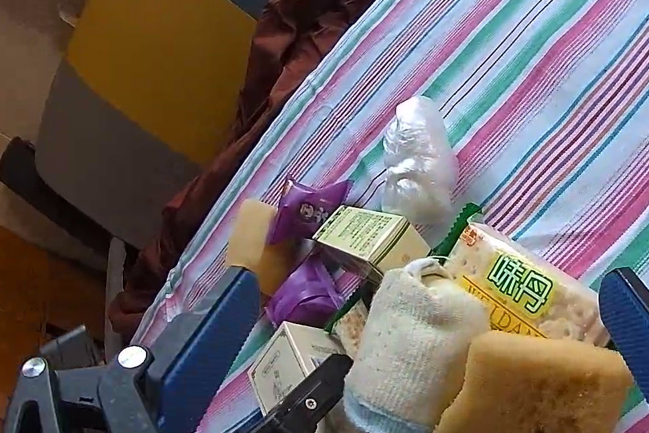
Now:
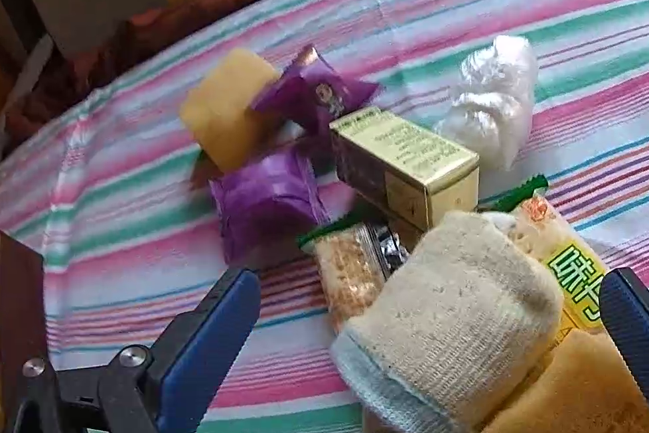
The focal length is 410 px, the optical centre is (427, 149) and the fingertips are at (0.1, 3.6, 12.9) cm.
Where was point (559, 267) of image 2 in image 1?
[496, 277]
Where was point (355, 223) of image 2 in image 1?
[356, 300]
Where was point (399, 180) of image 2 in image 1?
[358, 261]
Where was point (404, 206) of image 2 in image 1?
[373, 277]
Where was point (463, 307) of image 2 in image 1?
[391, 342]
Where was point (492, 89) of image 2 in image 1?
[405, 155]
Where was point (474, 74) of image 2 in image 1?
[391, 147]
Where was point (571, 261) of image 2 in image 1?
[503, 268]
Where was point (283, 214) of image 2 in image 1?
[313, 312]
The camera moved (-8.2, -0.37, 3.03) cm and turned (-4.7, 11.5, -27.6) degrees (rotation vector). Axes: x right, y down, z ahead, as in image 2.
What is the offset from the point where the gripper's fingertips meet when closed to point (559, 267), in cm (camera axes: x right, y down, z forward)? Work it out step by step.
In image 1: (496, 277)
Lens distortion: small
Corrected for the turn = (496, 277) rotated by (4.7, -11.5, 27.6) degrees = (358, 240)
Parallax in x = 358 - 559 = -201 px
Pixels from centre = 358 - 427 = -69 px
Depth = (focal length * move right - pixels from centre * move ahead) / parallax = (410 * (-8.2) - (-69) * 3.03) / (-201) = (-3362 - (-209.07)) / (-201) = -3152.93 / (-201) = 15.7 cm
Right of the camera ~ 5.4 cm
Down from the camera ~ 4.8 cm
From the fingertips = (right, down, depth) - fingertips = (5.4, 4.8, 15.7) - (0.1, 3.6, 12.9) = (5.3, 1.2, 2.8) cm
Would the fingertips close on that exact spot? no
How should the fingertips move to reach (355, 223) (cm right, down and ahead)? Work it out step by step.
In image 1: (356, 300)
Lens distortion: small
Corrected for the turn = (356, 300) rotated by (4.7, -11.5, 27.6) degrees = (214, 201)
Parallax in x = 214 - 355 = -141 px
Pixels from centre = 214 - 427 = -213 px
Depth = (focal length * move right - pixels from centre * move ahead) / parallax = (410 * (-8.2) - (-213) * 3.03) / (-141) = (-3362 - (-645.39)) / (-141) = -2716.61 / (-141) = 19.3 cm
Right of the camera = (x - centre x) * depth / focal length = (355 - 427) * 19.3 / 410 = -3.4 cm
Down from the camera = (y - centre y) * depth / focal length = (223 - 149) * 19.3 / 410 = 3.5 cm
From the fingertips = (right, down, depth) - fingertips = (-3.4, 3.5, 19.3) - (0.1, 3.6, 12.9) = (-3.5, -0.1, 6.4) cm
Would the fingertips close on that exact spot? no
